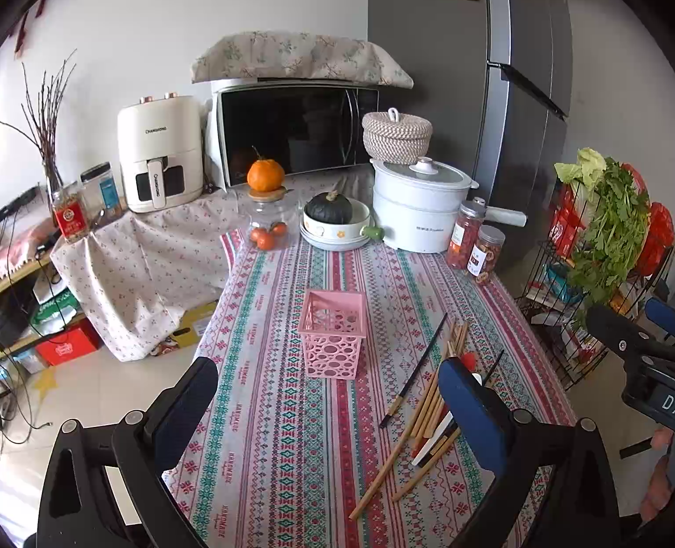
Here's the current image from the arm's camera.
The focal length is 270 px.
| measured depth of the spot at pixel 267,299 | 18.6 inches |
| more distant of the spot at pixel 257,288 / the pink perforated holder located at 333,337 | The spot at pixel 257,288 |
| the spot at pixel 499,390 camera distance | 12.9 inches |
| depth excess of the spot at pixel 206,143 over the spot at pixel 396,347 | 8.1 inches |
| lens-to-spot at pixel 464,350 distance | 15.5 inches |
